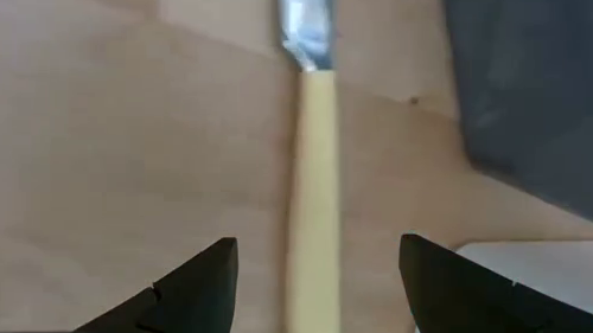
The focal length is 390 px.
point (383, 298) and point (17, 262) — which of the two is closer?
point (17, 262)

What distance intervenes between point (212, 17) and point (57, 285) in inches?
3.49

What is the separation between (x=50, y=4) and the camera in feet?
0.30

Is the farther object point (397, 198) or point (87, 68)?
point (397, 198)

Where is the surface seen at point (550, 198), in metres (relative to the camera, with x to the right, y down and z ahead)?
(0.089, 0.011, 0.137)

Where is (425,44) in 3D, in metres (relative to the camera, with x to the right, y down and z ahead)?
(0.047, -0.045, 0.145)

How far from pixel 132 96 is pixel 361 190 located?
3.42 inches

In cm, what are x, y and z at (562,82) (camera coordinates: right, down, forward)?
(7.6, -2.4, 11.2)

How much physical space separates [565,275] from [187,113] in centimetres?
23.6

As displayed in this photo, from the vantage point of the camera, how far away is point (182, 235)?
120 mm

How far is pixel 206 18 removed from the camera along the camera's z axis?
0.11 meters

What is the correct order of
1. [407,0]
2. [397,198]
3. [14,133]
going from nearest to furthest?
1. [14,133]
2. [407,0]
3. [397,198]

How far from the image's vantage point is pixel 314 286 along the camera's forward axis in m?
0.14

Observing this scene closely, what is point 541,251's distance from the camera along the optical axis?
212 millimetres

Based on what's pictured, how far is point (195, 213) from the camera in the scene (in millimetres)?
120

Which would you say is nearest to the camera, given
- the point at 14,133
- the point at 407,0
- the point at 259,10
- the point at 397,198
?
the point at 14,133

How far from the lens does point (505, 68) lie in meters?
0.13

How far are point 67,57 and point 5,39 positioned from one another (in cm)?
1.3

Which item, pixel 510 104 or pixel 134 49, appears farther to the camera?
pixel 510 104

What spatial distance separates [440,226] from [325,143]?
7.7cm

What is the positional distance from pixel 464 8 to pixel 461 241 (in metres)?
0.10

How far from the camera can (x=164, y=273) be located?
120 millimetres

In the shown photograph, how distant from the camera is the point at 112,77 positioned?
3.96 inches
